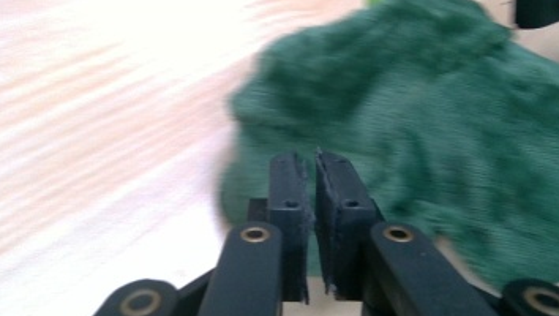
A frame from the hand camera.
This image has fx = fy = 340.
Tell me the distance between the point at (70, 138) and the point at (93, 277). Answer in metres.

Straight-line distance, the point at (70, 138) to the point at (93, 277): 0.07 m.

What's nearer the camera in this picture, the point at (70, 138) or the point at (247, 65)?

Comparing how far the point at (70, 138) and the point at (247, 65) are from the camera, the nearer is the point at (70, 138).

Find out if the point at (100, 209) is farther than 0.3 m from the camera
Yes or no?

no

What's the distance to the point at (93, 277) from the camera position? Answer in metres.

The estimated depth of the point at (93, 277) from the camera is 0.13 m.

